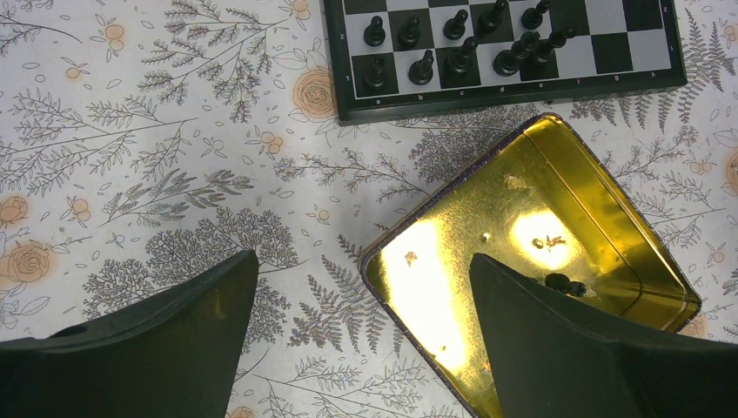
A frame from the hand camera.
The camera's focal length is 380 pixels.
### Say whether the floral cloth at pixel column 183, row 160 is left of the gripper. True or false?
True

### how much do we shift the wrist sideways to center the fingers on the tray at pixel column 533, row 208
Report lengths in m. Round it.
Right 0.13 m

### How far forward, along the gripper's axis, is the tray from the tips of the jaws? Report lengths in m. Round it.
0.11 m

### Is the board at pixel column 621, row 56 on the left or right of the gripper as seen in the photo?
Right

### how far ahead along the gripper direction is the board
Report lengths in m. Round it.
0.20 m

